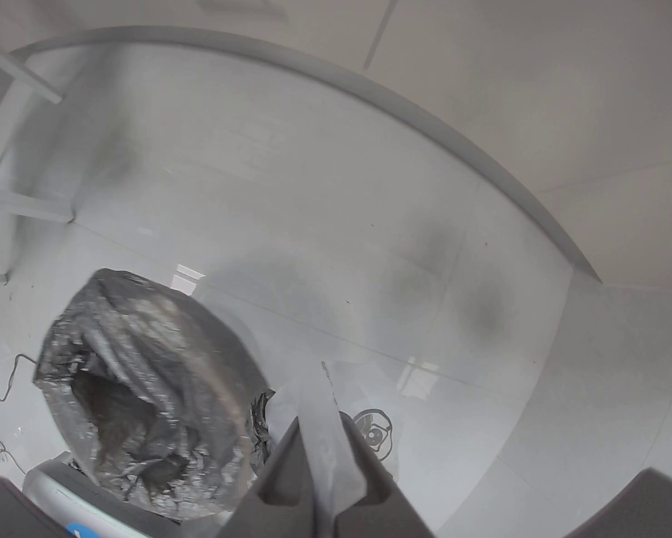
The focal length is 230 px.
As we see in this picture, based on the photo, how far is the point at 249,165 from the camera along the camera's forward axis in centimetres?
38.9

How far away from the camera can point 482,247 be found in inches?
19.29

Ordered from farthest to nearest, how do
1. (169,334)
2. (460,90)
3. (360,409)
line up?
(360,409), (460,90), (169,334)

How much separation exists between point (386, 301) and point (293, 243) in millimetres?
203

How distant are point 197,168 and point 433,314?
53.5 centimetres

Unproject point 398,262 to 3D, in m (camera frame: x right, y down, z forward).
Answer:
(0.119, -0.013, 0.446)

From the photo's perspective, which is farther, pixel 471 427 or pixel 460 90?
pixel 471 427

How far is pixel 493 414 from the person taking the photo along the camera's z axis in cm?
51.0

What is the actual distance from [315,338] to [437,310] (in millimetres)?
255

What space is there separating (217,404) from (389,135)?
0.516 metres

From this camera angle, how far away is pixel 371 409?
436 millimetres

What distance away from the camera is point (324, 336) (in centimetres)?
41.7

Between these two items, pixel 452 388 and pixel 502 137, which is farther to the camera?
pixel 452 388

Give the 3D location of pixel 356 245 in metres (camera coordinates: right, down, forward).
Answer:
(0.038, -0.044, 0.429)

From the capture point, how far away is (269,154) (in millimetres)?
397

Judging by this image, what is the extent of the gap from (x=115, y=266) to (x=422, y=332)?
0.620 metres

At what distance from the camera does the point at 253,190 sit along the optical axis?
0.391 metres

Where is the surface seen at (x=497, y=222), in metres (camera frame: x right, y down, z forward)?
(0.384, -0.115, 0.502)

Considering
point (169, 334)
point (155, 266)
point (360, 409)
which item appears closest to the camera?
point (169, 334)

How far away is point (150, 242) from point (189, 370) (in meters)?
0.330

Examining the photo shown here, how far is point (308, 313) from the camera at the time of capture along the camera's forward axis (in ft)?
1.349

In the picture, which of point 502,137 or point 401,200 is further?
point 401,200

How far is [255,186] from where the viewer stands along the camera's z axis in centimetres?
39.2
